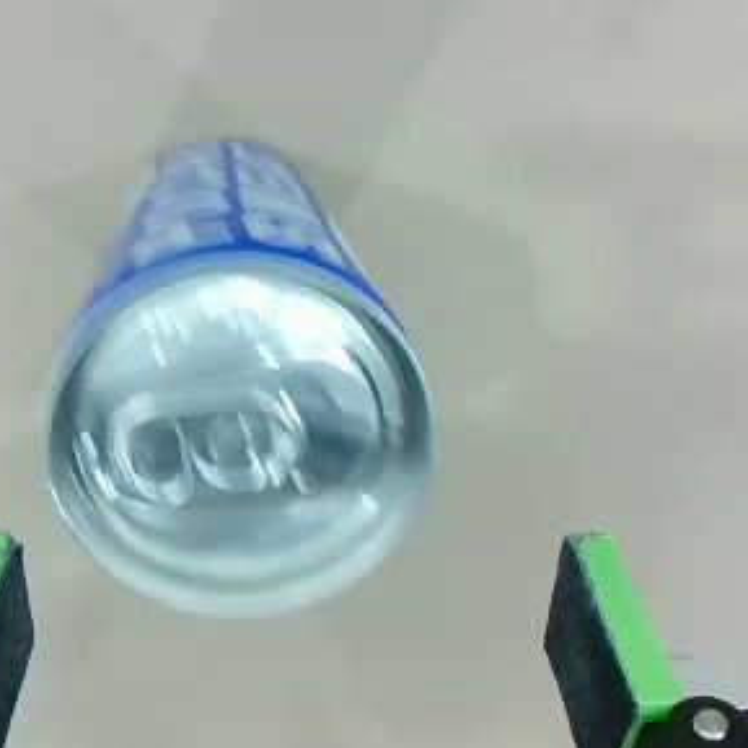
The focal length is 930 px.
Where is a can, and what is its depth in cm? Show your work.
Position in the image: (239, 410)
Edge pixels: (84, 307), (425, 481)
Size in the image = √((425 − 84)² + (481 − 307)²) = 383 px
True size ≈ 5.1 cm
Distance from the camera = focal length × true size / size in the image = 930 × 5.1 / 383 = 12.4 cm
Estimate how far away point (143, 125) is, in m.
0.231
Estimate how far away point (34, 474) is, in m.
0.258
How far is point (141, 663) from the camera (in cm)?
28.3
